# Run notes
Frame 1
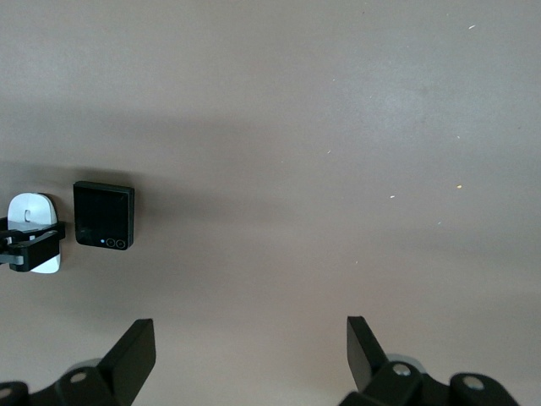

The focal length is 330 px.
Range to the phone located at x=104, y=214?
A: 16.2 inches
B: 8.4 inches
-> A: 16.2 inches
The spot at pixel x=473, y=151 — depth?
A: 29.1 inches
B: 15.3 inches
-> B: 15.3 inches
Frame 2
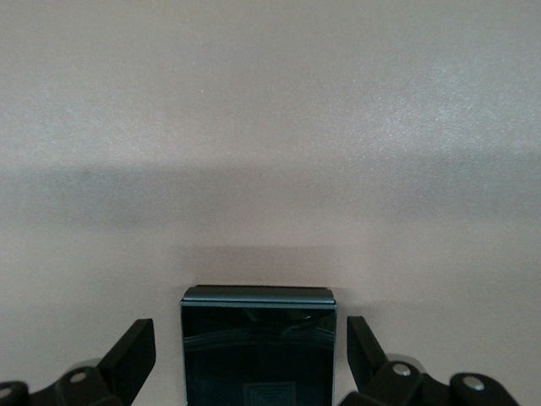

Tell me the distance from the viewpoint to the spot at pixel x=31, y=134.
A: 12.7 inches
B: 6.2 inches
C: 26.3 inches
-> B: 6.2 inches
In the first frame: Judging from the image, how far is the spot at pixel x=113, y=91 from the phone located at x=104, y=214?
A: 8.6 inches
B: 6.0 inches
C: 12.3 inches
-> B: 6.0 inches
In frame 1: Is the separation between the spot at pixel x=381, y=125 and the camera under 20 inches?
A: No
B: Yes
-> B: Yes
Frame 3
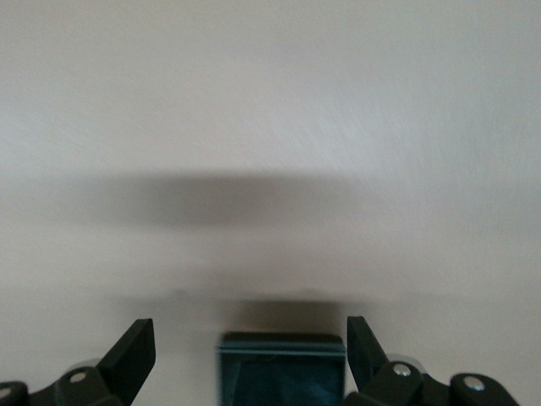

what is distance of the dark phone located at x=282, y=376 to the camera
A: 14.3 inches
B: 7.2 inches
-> B: 7.2 inches
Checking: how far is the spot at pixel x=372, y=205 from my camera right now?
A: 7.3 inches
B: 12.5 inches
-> A: 7.3 inches
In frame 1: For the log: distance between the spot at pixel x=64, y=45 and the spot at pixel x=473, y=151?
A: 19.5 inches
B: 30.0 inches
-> A: 19.5 inches
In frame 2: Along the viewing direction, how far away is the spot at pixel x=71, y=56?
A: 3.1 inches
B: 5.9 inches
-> B: 5.9 inches
